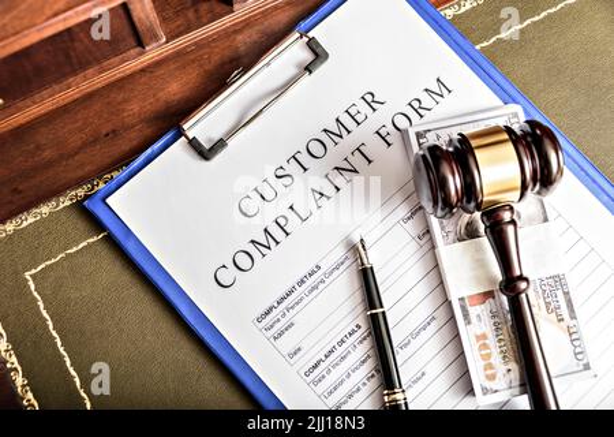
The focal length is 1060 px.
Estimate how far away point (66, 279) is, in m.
0.577
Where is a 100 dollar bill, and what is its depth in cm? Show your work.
Pixel: (489, 302)
Edge pixels: (453, 119), (524, 392)
Apparent size = √((524 - 453)² + (392 - 119)²) = 282 px
Actual size ≈ 15.2 cm
Distance from the camera = focal length · actual size / apparent size = 1060 · 15.2 / 282 = 57.1 cm
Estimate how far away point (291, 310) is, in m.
0.572
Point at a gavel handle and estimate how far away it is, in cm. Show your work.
Pixel: (520, 303)
Edge pixels: (495, 208), (545, 407)
Apparent size = √((545 - 495)² + (407 - 208)²) = 205 px
Actual size ≈ 10.6 cm
Distance from the camera = focal length · actual size / apparent size = 1060 · 10.6 / 205 = 54.8 cm
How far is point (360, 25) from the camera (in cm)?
60.5
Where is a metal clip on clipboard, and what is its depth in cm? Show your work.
Pixel: (240, 83)
Edge pixels: (190, 144), (317, 40)
Apparent size = √((317 - 190)² + (144 - 40)²) = 164 px
Actual size ≈ 9.1 cm
Distance from the camera = focal length · actual size / apparent size = 1060 · 9.1 / 164 = 58.8 cm
